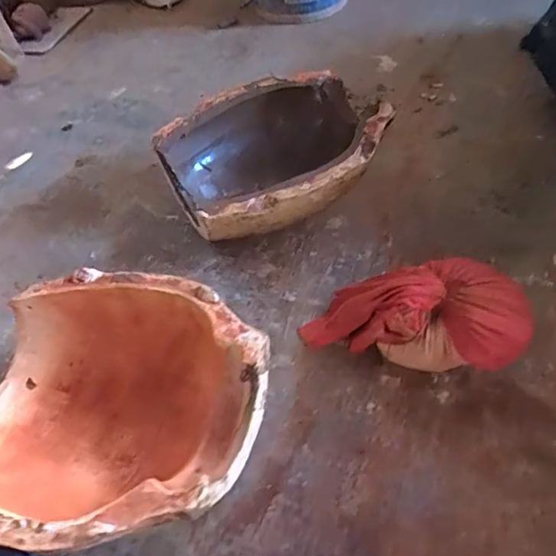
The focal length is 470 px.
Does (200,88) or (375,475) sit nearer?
(375,475)

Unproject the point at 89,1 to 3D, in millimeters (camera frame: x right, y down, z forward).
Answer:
(-598, -878, 1497)

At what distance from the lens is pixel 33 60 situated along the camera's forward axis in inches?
50.05

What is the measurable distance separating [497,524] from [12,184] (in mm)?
988

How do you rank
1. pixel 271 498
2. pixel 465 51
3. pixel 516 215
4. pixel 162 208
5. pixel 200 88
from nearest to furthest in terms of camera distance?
pixel 271 498 → pixel 516 215 → pixel 162 208 → pixel 465 51 → pixel 200 88

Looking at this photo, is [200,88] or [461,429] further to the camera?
[200,88]

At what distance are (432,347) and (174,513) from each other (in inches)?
13.49

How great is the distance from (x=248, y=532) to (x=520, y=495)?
294 mm

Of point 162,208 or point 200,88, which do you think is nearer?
point 162,208

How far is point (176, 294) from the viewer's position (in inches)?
22.11

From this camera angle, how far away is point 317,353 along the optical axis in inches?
24.99

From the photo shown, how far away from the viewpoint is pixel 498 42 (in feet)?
3.098

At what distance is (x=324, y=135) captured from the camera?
0.796 metres

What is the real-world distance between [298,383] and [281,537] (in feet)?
0.576

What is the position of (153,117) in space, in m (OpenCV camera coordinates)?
(-0.274, -0.353, 1.042)

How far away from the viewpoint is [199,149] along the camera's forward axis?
779 mm

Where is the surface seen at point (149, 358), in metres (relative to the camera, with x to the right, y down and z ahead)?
(-0.162, 0.101, 0.598)

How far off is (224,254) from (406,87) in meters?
0.614

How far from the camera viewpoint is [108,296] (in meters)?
0.588

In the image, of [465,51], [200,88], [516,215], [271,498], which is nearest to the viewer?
[271,498]

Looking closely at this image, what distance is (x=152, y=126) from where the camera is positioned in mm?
1026

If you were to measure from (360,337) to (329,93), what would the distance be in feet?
1.426

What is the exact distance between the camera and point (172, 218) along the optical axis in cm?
82.5
